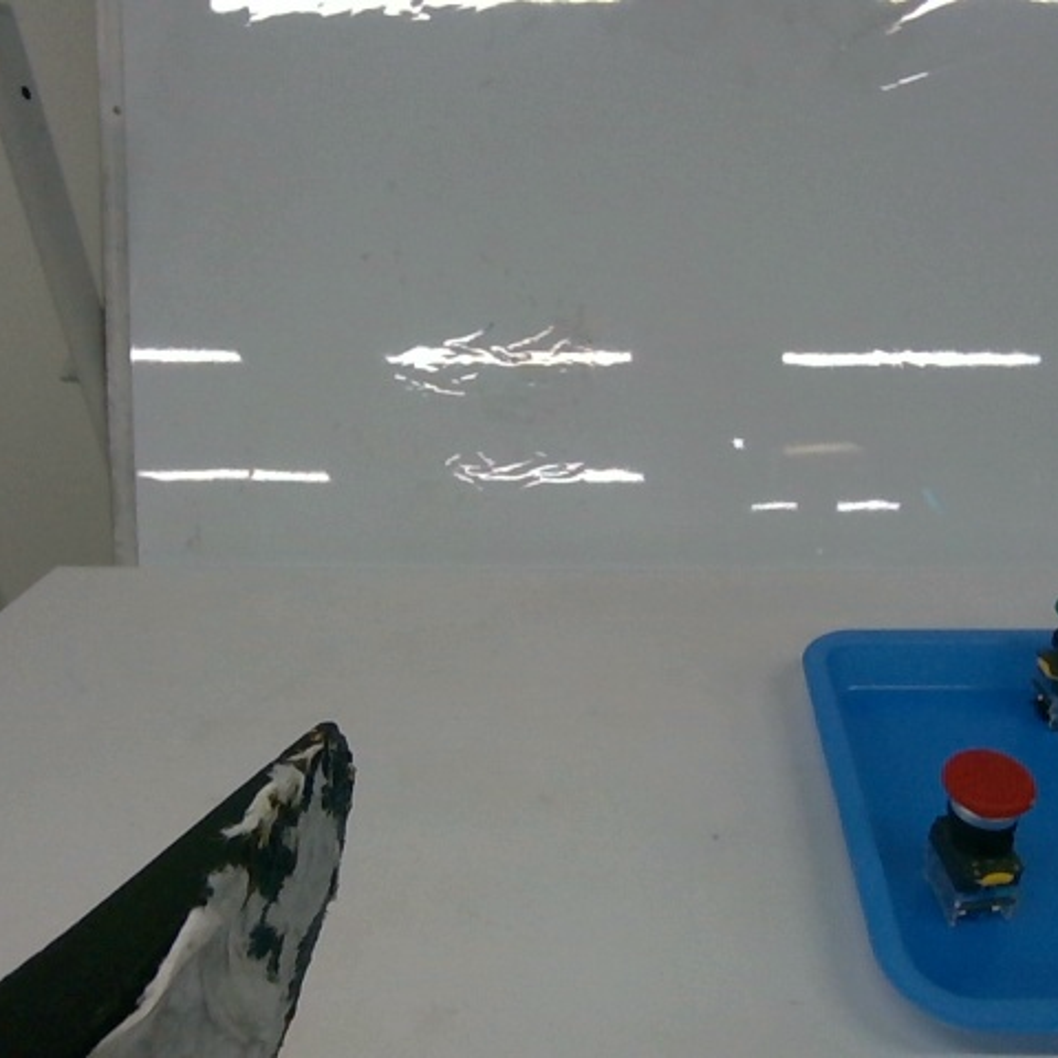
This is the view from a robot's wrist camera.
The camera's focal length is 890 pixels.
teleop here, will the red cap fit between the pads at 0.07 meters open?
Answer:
Yes
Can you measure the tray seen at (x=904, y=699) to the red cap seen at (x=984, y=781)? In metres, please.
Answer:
0.164 meters
